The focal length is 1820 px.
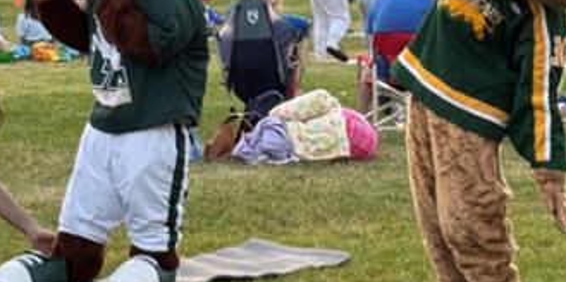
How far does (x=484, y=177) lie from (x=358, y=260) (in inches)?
89.0

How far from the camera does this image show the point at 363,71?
14750mm

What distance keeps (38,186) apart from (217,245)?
2.34 meters

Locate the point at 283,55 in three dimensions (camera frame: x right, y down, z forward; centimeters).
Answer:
(0, -63, 1353)

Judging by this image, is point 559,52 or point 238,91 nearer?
point 559,52

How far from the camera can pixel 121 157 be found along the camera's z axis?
8.40 metres

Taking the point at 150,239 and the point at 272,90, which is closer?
the point at 150,239

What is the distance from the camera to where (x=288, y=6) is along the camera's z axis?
3028 cm

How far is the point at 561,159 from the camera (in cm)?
708

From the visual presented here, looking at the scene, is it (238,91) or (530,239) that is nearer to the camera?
(530,239)

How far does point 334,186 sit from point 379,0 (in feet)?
9.26

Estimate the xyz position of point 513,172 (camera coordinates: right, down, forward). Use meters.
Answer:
(1.55, 0.21, 12.25)

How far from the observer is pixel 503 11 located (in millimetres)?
7190

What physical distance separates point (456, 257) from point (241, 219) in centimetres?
345

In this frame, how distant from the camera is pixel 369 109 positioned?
14857mm

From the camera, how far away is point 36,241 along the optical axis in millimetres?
8591

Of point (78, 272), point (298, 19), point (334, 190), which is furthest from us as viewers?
point (298, 19)

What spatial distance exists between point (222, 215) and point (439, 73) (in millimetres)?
3727

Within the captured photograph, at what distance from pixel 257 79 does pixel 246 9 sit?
0.54 meters

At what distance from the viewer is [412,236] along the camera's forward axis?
9946 millimetres

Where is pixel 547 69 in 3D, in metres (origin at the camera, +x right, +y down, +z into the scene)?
(1.03, -0.28, 7.09)

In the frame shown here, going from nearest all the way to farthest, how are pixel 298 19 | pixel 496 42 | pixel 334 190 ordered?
pixel 496 42
pixel 334 190
pixel 298 19

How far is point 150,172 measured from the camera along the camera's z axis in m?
8.38
